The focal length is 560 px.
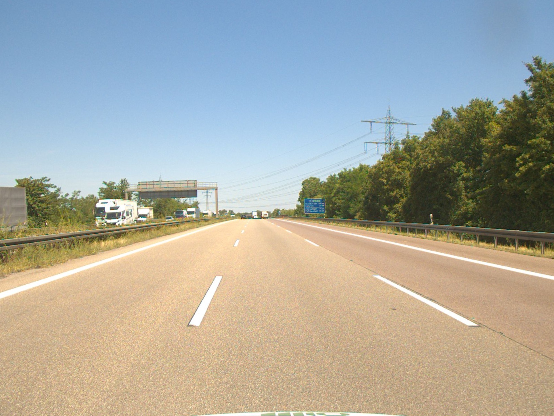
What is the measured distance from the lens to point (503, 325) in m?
7.44

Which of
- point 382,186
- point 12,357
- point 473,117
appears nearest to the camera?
point 12,357

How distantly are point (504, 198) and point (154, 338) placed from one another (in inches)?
1067

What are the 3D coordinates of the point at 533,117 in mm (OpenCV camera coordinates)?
(12420, -4162, 27061)

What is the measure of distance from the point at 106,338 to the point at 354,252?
15331mm

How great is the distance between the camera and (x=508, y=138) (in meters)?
29.7

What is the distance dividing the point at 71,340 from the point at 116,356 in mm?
1169

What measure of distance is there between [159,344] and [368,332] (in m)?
2.62

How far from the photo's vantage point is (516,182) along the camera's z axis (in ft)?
86.4

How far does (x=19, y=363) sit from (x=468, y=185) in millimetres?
37045

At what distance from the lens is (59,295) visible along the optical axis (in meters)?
10.6

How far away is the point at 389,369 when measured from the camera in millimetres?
5437

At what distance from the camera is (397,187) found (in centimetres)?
6032

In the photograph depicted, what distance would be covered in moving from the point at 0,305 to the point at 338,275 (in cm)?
744

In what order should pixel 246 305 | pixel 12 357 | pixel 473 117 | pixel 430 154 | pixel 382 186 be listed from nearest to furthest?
pixel 12 357 < pixel 246 305 < pixel 473 117 < pixel 430 154 < pixel 382 186

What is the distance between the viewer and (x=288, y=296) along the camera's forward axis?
10168 mm

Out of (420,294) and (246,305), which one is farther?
(420,294)

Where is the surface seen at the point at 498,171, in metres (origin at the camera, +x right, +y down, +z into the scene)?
(12.40, -1.94, 31.28)

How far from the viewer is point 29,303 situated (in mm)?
9614

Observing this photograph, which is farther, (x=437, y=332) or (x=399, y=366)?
(x=437, y=332)

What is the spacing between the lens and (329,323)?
769 cm

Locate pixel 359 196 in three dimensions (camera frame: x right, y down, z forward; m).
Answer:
(11.77, -1.50, 79.41)

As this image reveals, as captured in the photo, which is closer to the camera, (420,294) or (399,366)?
(399,366)
